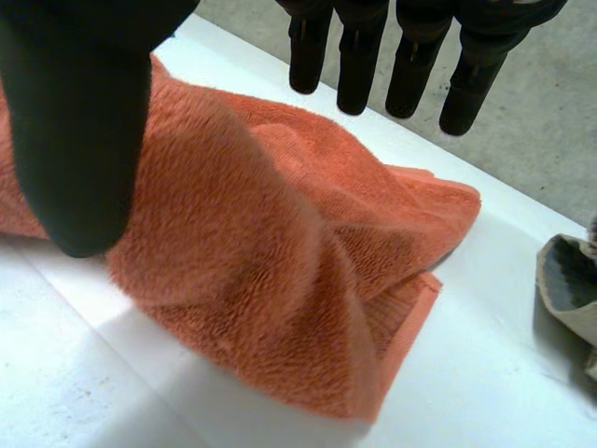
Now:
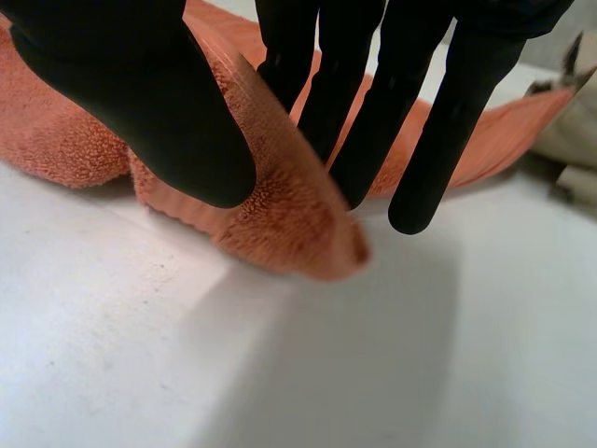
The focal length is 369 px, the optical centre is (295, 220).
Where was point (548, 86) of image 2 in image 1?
[576, 244]
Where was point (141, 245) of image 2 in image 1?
[72, 351]
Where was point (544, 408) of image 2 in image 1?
out of view
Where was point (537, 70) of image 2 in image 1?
[553, 212]
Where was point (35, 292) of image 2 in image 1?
out of view
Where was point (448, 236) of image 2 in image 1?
[455, 418]
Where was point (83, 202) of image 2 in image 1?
[24, 268]
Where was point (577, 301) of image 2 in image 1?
out of view
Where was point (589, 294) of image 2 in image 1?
out of view
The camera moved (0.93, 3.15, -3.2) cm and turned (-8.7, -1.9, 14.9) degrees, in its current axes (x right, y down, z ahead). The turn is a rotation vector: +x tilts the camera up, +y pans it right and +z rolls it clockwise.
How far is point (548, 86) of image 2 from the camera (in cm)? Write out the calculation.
In image 1: (576, 244)
Lens distortion: small
Corrected for the turn = (576, 244) rotated by (8.7, 1.9, -14.9) degrees = (590, 110)
Shift in x = 590 − 548 = 42 px
Pixels from centre = 590 − 295 = 295 px
Depth = (focal length × move right − pixels from centre × move ahead) ÷ shift = (369 × 0.93 − 295 × (-3.2)) ÷ 42 = (343.17 − (-944)) ÷ 42 = 1287.17 ÷ 42 = 30.6 cm
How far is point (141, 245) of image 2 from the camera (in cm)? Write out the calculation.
In image 1: (72, 351)
Lens distortion: small
Corrected for the turn = (72, 351) rotated by (8.7, 1.9, -14.9) degrees = (130, 337)
Shift in y = 337 − 245 = 92 px
Pixels from centre = 337 − 220 = 117 px
Depth = (focal length × move down − pixels from centre × move ahead) ÷ shift = (369 × 3.15 − 117 × (-3.2)) ÷ 92 = (1162.35 − (-374.4)) ÷ 92 = 1536.75 ÷ 92 = 16.7 cm
